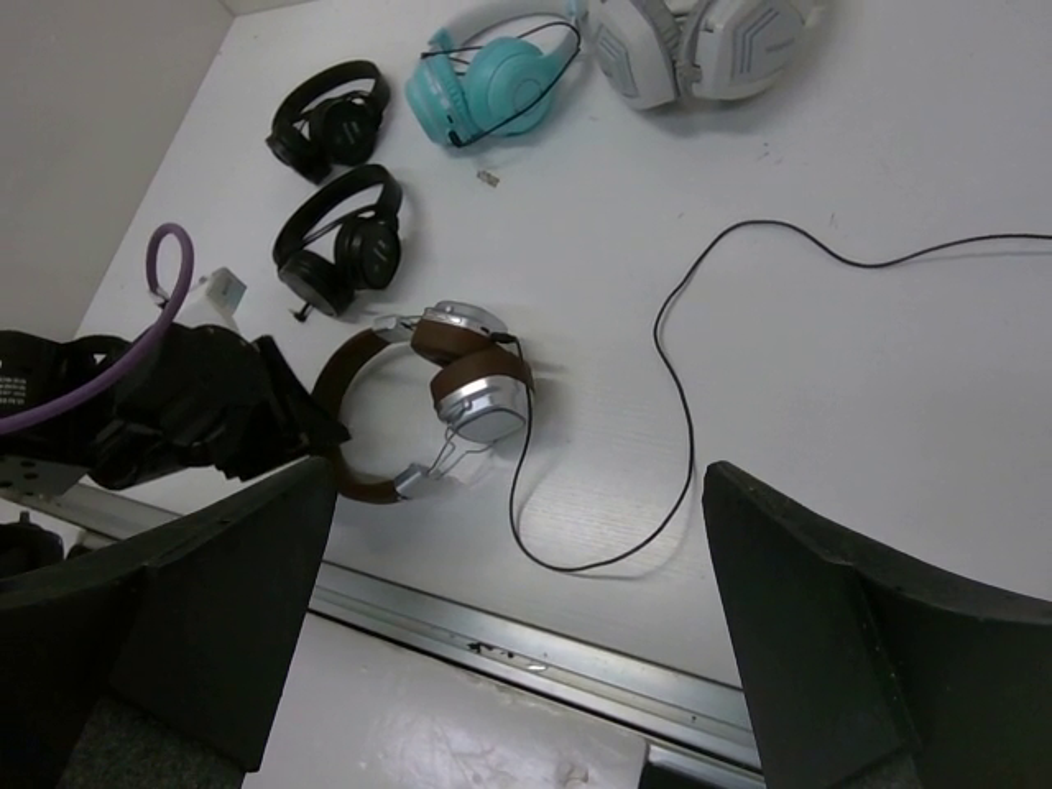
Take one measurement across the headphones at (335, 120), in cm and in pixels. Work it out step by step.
True span ≈ 14.7 cm
Edges: (277, 157), (389, 87)
Span in pixels = √((389 - 277)² + (157 - 87)²) = 132 px
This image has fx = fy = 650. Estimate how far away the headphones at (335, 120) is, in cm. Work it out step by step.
Depth = focal length × true span / span in pixels = 650 × 14.7 / 132 = 72.4 cm
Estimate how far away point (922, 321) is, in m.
0.432
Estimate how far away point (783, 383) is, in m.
0.452
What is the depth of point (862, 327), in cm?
44.5
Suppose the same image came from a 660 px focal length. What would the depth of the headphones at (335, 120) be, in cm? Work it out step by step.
Depth = focal length × true span / span in pixels = 660 × 14.7 / 132 = 73.5 cm
